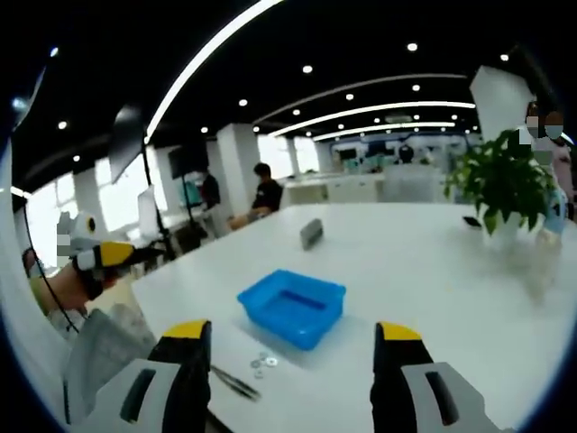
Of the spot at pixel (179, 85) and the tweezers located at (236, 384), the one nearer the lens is the tweezers located at (236, 384).
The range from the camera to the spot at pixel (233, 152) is 3.63 m.
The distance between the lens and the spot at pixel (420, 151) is 3.74 m.
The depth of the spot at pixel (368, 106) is 3.69 m.
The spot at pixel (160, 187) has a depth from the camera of 3.41 m.
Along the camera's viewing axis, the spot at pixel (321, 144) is 5.72 m out.
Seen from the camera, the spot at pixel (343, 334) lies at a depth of 0.27 m.
